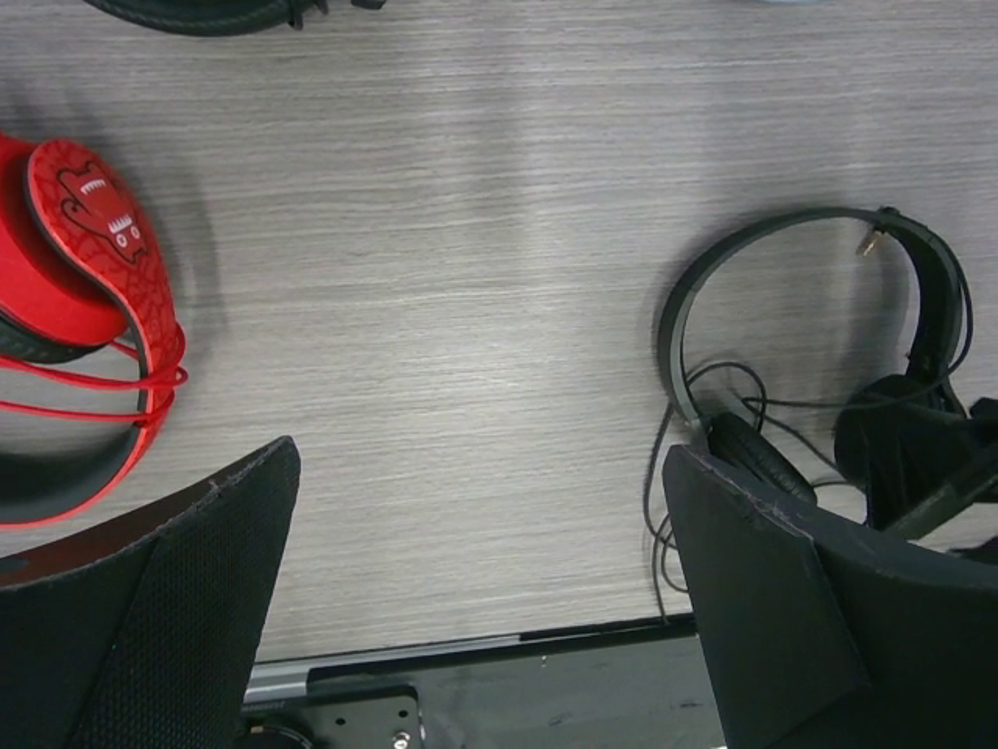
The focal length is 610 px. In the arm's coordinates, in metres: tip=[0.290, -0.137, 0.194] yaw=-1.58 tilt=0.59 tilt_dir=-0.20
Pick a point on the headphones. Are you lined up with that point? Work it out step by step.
Headphones: pixel (84, 281)
Where the gripper would land: (445, 311)
Error right in the image ~ -0.141 m
Error up in the image ~ 0.028 m
Image right, in the arm's axes = (cos(yaw), sin(yaw)) = (cos(-1.58), sin(-1.58)) = (-0.009, -1.000)
Image up, in the arm's axes = (-sin(yaw), cos(yaw)) = (1.000, -0.009)
Move = error right * image right + error up * image up = -0.141 * (-0.009, -1.000) + 0.028 * (1.000, -0.009) = (0.029, 0.141) m
Goal = tip + move = (0.290, -0.137) + (0.029, 0.141) = (0.319, 0.004) m
Distance to move = sqrt(0.029**2 + 0.141**2) = 0.144 m
Lined up (within 0.02 m)? 0.144 >= 0.02, so no
